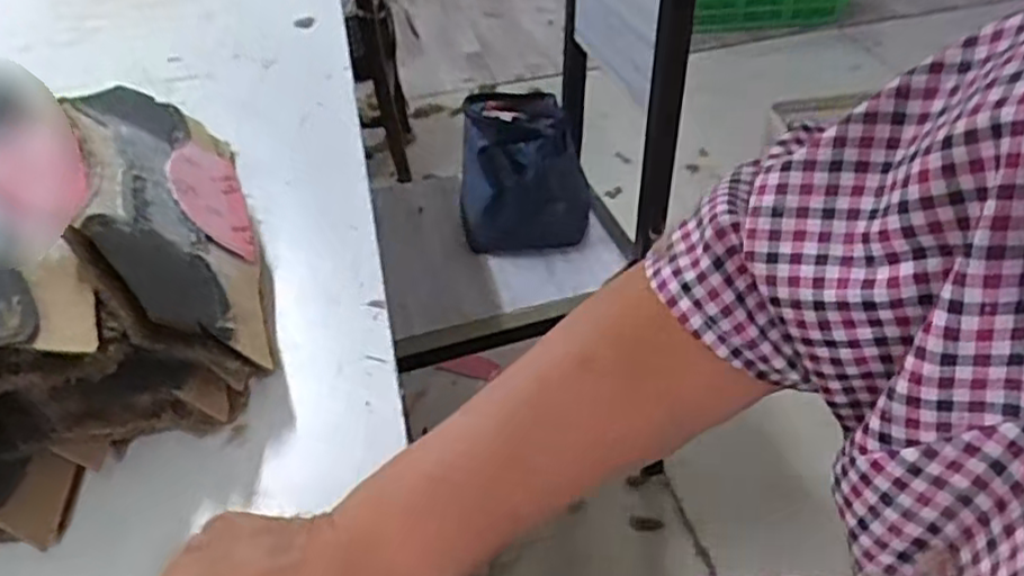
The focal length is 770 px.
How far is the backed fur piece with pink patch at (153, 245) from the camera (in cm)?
54.1
